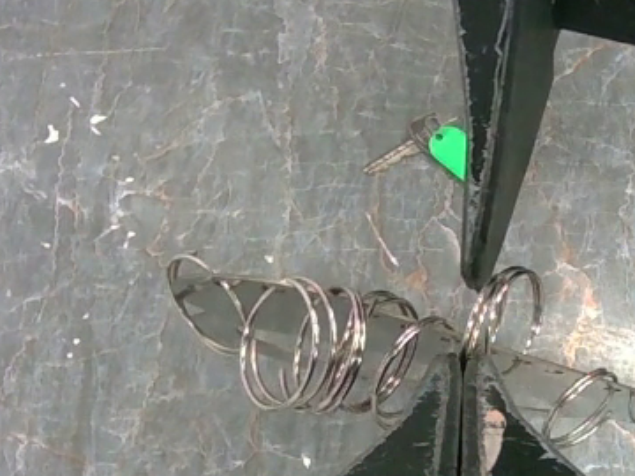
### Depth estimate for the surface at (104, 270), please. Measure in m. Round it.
about 0.42 metres

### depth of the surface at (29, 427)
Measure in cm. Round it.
about 40 centimetres

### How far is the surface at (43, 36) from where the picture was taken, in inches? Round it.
about 19 inches

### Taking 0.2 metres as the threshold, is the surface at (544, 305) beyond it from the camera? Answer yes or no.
yes

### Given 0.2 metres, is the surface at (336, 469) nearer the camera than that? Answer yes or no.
no

